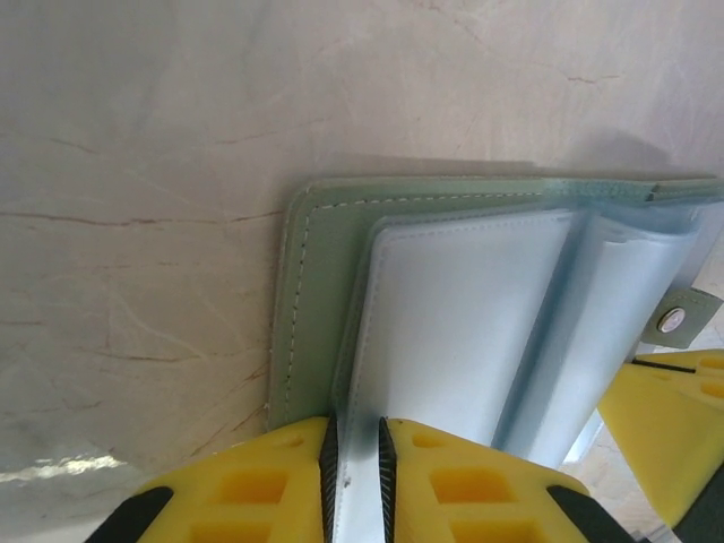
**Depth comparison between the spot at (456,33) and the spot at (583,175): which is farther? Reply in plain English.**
the spot at (583,175)

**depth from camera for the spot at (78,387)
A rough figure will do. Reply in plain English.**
Around 7 cm.

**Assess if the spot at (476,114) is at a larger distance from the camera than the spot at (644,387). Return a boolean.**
false

